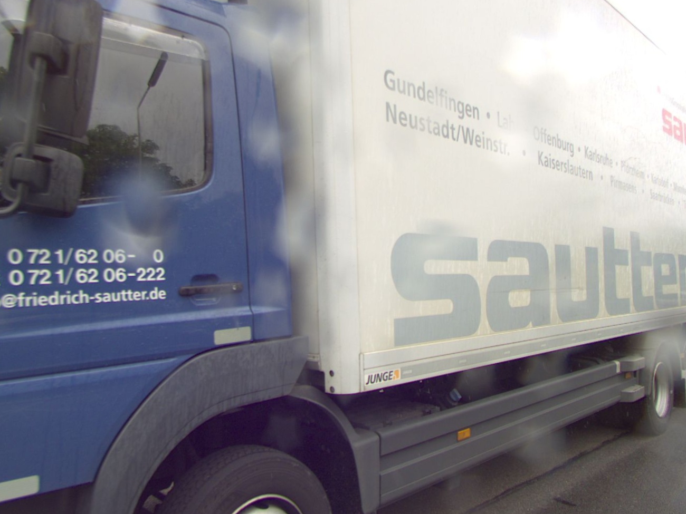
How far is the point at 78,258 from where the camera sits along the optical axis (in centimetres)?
156

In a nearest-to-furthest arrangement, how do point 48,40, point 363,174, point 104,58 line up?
point 48,40
point 104,58
point 363,174

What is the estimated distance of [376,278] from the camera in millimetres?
2210

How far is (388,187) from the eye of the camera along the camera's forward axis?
2.46 meters

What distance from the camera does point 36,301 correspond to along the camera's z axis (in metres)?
1.44

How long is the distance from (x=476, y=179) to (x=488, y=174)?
0.14 metres

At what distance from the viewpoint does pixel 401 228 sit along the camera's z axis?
2.50 metres

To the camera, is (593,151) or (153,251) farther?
(593,151)

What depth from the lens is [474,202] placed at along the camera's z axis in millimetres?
2941

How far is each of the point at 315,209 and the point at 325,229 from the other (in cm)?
11

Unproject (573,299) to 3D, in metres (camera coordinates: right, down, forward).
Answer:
(1.57, 0.28, 3.74)

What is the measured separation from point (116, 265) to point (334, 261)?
35.3 inches

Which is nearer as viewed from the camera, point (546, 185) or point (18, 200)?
point (18, 200)

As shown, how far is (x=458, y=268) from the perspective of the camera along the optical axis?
281 cm

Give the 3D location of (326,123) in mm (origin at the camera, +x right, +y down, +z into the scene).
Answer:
(-72, -544, 2226)

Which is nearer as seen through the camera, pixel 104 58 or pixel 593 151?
pixel 104 58

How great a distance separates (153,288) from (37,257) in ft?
1.14

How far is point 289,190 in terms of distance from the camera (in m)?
2.18

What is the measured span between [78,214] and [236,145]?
67 cm

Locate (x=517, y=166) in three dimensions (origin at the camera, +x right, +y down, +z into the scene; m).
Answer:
(1.04, -0.52, 3.26)

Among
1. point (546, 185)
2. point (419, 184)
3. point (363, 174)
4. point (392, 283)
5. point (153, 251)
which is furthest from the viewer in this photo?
point (546, 185)

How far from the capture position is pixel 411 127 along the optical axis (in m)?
2.56

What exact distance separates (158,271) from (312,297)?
0.74m
